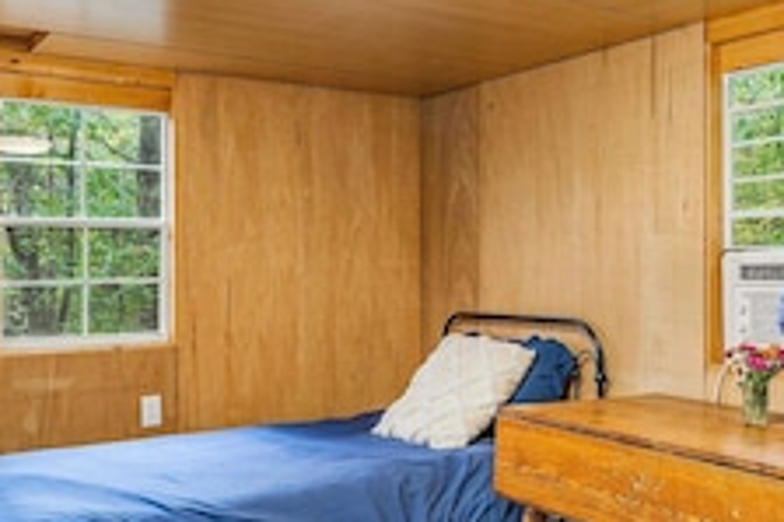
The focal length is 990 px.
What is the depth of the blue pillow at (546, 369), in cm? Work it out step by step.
Edge pixels: (546, 336), (546, 403)
Physical size ~ 26.0 cm
Size in the image = 403 - 336 = 67 px
Depth = focal length * physical size / size in the image = 990 * 26.0 / 67 = 384.2 cm
